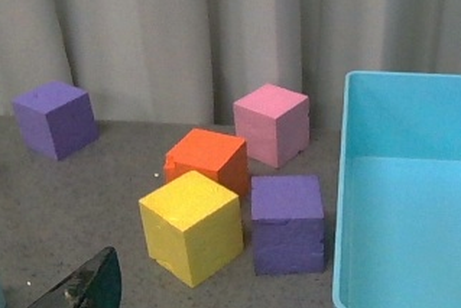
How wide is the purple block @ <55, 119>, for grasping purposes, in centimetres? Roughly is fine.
Roughly 8 cm

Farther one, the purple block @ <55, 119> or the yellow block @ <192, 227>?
The purple block

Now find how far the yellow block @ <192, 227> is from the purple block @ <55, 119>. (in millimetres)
Roughly 273 mm

